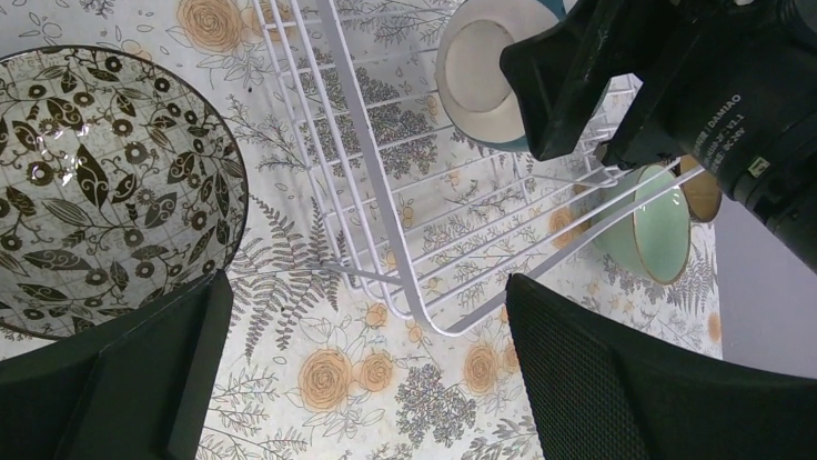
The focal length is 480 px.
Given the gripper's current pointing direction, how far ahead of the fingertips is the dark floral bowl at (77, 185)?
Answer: 7.4 centimeters
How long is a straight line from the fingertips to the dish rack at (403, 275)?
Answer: 8.2 centimeters
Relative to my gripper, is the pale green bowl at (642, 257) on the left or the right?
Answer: Right
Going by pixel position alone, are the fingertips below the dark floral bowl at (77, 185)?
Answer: Yes
